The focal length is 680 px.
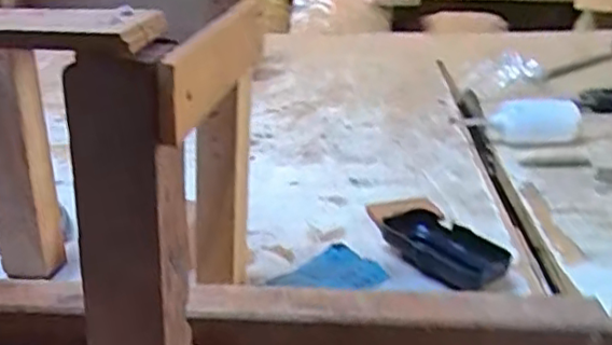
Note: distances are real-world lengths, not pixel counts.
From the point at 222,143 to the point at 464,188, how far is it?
12.42 inches

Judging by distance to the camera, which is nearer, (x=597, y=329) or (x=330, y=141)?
(x=597, y=329)

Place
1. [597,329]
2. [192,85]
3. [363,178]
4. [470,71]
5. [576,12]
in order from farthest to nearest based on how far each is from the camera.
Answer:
[576,12]
[470,71]
[363,178]
[597,329]
[192,85]

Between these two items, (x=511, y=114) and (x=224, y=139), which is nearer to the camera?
(x=224, y=139)

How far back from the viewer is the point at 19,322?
442 millimetres

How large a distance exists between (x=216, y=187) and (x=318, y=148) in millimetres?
327

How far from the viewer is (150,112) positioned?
12.51 inches

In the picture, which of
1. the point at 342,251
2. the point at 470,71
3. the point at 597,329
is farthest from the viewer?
the point at 470,71

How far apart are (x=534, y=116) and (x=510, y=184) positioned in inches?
5.42

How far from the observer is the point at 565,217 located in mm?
661

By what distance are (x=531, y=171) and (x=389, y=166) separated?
0.489ft

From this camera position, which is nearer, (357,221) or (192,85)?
(192,85)

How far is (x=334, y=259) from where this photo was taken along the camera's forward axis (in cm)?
58.1

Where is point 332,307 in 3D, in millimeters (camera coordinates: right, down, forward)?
(16, 86, 440)

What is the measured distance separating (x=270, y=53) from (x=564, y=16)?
1218mm

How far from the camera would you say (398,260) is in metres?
0.58

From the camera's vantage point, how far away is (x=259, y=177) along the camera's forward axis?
718 millimetres

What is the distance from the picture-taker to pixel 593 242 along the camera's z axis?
24.28 inches

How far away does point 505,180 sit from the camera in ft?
2.40

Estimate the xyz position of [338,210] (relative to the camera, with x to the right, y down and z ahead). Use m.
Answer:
(0.031, 0.037, 0.670)

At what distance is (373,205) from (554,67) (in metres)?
0.60

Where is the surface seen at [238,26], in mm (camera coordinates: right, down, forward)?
(-39, -86, 397)

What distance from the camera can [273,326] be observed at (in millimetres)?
433
